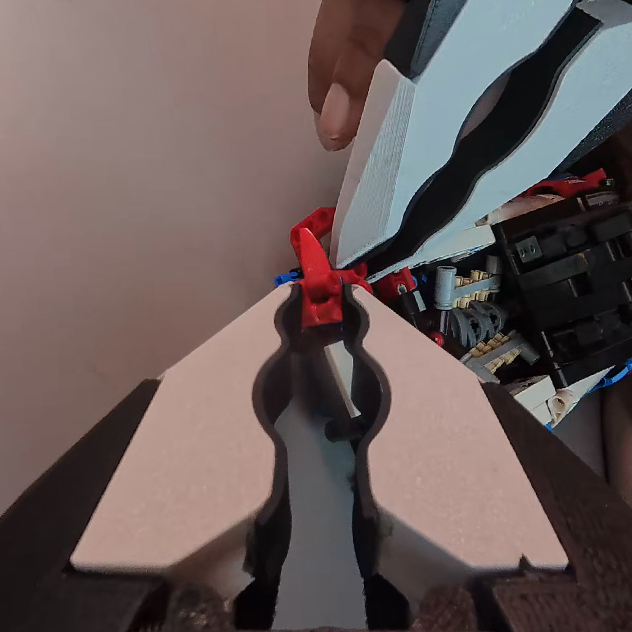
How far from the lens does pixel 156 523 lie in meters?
0.07

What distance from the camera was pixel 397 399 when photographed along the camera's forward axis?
9.1 cm

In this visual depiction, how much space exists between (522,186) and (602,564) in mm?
112

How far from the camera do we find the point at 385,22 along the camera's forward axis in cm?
12.3

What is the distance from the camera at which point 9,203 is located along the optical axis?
0.442 ft

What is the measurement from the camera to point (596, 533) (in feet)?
0.22

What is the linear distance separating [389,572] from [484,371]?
5.04 inches

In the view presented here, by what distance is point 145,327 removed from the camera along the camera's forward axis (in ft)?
0.48

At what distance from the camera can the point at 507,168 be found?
0.14m

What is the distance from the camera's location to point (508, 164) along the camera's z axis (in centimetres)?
13.9

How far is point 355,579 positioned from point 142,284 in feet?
0.40

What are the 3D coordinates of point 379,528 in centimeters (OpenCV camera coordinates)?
(0.9, 3.1, 6.9)

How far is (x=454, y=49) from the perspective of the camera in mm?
110

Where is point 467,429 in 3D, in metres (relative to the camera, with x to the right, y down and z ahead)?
(0.026, 0.020, 0.084)

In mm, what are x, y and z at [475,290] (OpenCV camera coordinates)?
(64, -9, 197)
